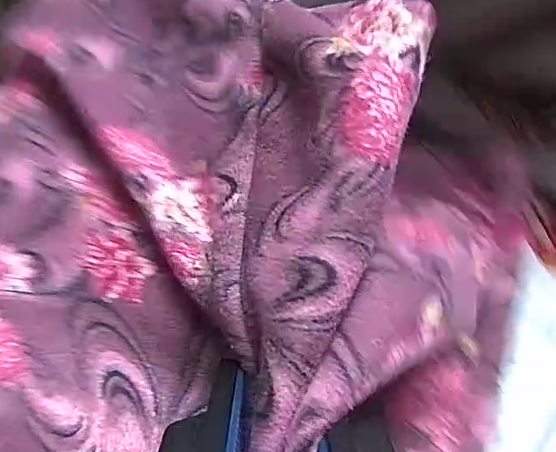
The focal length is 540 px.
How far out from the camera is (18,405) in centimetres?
12.1

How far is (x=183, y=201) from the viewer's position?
0.442 feet

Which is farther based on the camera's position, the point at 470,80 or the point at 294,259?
the point at 470,80

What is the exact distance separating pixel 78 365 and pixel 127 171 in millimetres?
53

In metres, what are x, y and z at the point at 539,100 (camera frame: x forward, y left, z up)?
(0.196, -0.107, 0.052)

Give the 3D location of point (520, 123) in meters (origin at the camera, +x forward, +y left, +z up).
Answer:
(0.197, -0.098, 0.041)

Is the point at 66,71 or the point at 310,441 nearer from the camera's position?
the point at 310,441

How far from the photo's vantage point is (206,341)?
12.7 cm

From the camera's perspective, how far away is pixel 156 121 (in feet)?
0.485

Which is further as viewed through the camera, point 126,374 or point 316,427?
point 126,374

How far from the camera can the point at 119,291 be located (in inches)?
5.34

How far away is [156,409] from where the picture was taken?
12.4cm

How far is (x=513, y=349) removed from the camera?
164mm

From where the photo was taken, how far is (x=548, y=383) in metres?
0.156

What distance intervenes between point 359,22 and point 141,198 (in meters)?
0.075

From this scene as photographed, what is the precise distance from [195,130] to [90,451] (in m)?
0.089

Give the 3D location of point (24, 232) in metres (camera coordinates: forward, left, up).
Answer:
(0.142, 0.073, -0.002)

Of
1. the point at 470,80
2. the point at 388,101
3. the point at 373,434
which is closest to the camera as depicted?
the point at 373,434

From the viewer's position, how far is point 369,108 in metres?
0.121

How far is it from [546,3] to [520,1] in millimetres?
10

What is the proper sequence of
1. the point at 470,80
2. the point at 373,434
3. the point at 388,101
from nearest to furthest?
the point at 373,434 → the point at 388,101 → the point at 470,80

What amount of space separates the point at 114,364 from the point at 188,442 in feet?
0.154

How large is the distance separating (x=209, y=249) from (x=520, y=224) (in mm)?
121
